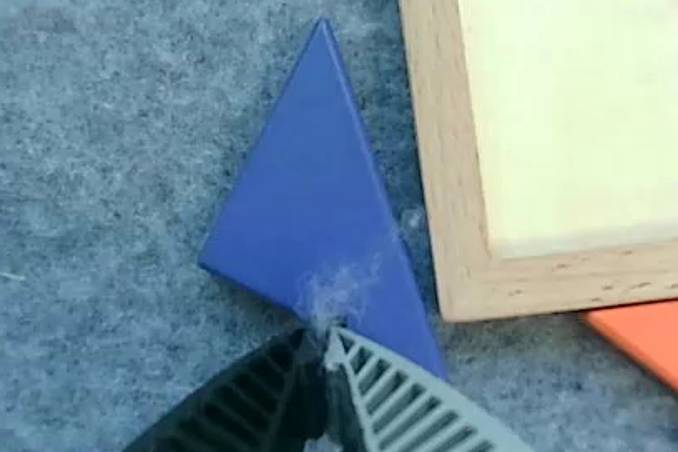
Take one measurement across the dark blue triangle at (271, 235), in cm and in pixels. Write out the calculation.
Actual size: about 3.2 cm
Edge pixels: (199, 260), (387, 197)
Size in the image = sqrt((387 - 199)^2 + (260 - 197)^2) = 198 px
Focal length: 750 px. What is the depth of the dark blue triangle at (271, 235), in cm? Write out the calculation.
Distance from the camera = focal length * actual size / size in the image = 750 * 3.2 / 198 = 12.1 cm
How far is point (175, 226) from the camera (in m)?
0.13
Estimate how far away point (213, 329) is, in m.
0.13
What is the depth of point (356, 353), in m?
0.11
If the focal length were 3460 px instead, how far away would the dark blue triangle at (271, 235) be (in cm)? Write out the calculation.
Distance from the camera = focal length * actual size / size in the image = 3460 * 3.2 / 198 = 55.9 cm
